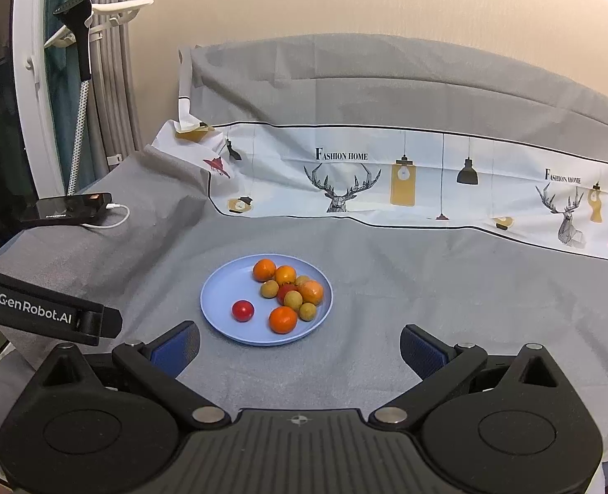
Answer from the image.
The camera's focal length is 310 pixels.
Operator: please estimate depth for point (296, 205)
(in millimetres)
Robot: Point (296, 205) sits about 740 millimetres away.
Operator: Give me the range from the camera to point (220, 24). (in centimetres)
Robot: Close to 76.2 centimetres.
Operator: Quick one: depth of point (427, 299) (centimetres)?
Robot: I'd say 46.2 centimetres.
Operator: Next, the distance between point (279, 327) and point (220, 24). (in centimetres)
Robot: approx 90.7 centimetres
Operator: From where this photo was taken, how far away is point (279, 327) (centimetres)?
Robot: About 40.2 centimetres.
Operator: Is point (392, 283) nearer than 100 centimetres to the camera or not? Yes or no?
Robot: Yes
